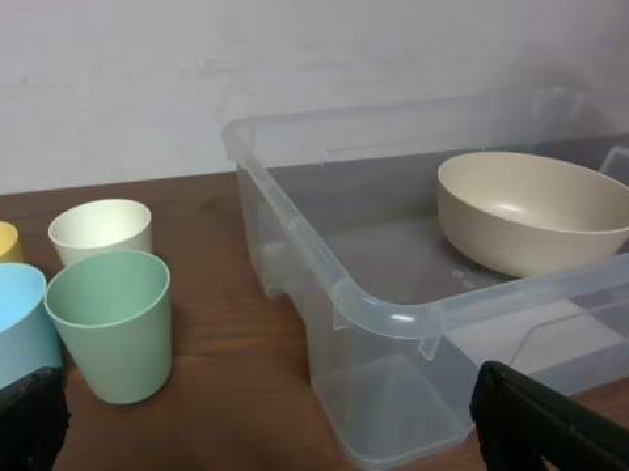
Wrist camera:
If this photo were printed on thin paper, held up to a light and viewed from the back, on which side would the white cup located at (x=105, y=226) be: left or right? right
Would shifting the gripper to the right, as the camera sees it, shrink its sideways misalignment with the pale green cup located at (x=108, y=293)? no
